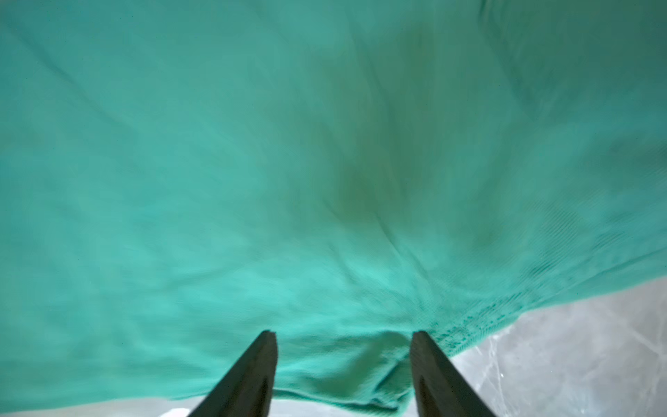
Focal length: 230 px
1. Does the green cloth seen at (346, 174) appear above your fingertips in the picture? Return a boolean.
True
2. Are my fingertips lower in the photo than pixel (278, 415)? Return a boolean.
False
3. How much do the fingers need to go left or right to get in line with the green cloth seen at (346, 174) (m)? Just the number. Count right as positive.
0.005
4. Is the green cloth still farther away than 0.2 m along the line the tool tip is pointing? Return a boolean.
False
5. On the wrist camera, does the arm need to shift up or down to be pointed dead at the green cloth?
up
